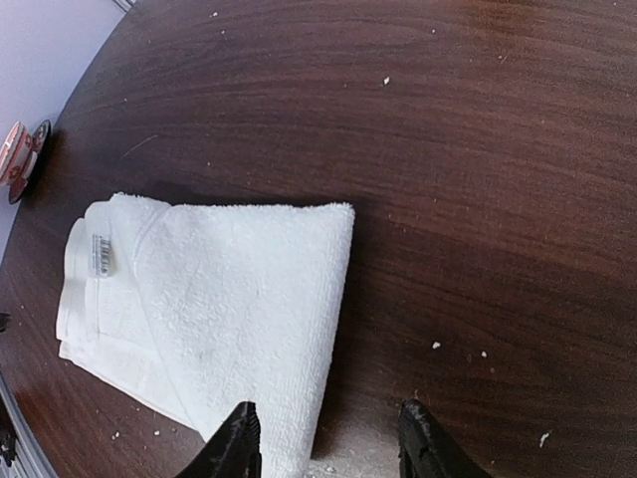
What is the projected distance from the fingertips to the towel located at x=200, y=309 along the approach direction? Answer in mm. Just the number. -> 62
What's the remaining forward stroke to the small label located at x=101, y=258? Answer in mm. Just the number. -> 112
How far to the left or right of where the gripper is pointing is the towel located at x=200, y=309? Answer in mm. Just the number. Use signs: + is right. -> -60
